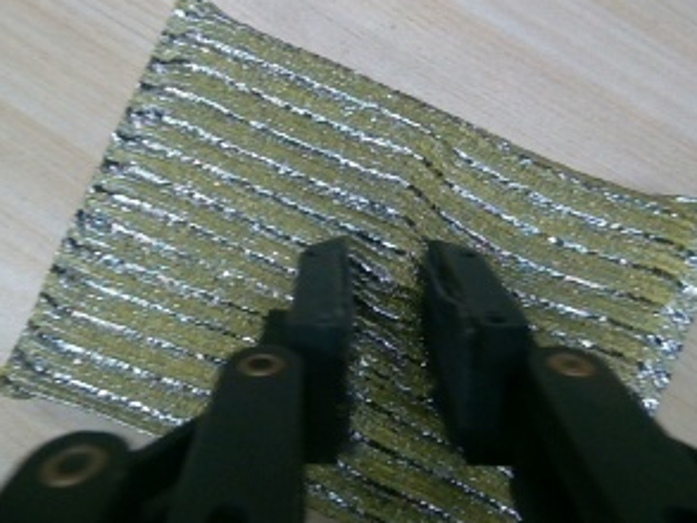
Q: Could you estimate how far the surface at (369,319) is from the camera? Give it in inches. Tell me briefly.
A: The z-distance from the camera to the surface at (369,319) is 3.9 inches.
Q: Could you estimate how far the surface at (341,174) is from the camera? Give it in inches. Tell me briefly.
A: The z-distance from the camera to the surface at (341,174) is 4.9 inches.
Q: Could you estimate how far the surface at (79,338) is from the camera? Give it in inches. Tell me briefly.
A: The z-distance from the camera to the surface at (79,338) is 4.7 inches.
